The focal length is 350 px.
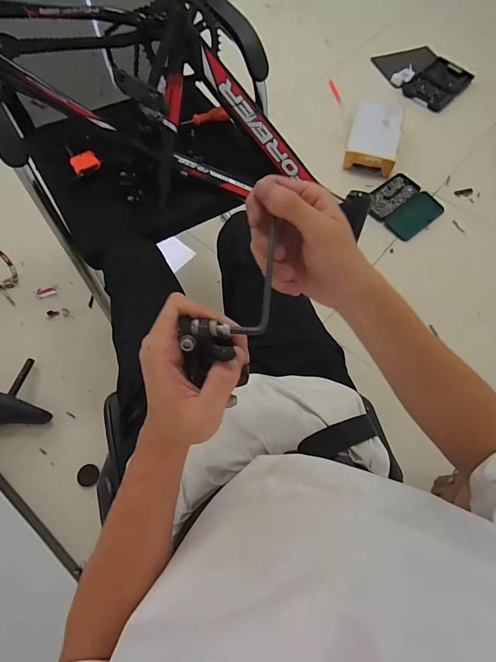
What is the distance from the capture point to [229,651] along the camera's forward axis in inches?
7.91

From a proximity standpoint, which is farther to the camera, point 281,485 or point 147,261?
point 147,261

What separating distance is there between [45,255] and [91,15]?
767mm

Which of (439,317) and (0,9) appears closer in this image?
(0,9)

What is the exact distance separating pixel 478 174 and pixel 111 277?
1472 millimetres

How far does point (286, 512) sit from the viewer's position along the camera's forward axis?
298 mm

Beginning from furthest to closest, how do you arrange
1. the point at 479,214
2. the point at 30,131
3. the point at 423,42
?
the point at 423,42 → the point at 479,214 → the point at 30,131

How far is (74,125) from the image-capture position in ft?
2.618

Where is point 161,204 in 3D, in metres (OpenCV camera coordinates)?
(-0.187, -0.271, 0.763)

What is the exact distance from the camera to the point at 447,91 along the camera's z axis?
156.9 cm

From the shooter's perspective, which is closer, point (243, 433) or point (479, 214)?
point (243, 433)

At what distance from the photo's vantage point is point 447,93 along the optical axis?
156.8cm

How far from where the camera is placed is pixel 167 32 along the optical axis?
0.615m

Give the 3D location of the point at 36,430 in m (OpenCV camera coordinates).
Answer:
(-0.591, 0.277, 0.978)

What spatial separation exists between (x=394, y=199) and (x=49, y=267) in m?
1.275

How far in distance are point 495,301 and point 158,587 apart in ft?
4.307

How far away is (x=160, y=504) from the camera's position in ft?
0.962

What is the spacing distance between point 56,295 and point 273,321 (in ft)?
3.017

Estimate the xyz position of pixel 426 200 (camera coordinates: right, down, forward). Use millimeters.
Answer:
(691, -501, 1359)

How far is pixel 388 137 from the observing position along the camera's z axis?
4.634ft

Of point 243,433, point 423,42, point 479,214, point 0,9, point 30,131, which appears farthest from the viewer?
point 423,42

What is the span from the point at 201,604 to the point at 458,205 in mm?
1535

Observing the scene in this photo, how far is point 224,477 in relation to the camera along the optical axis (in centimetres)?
36.8
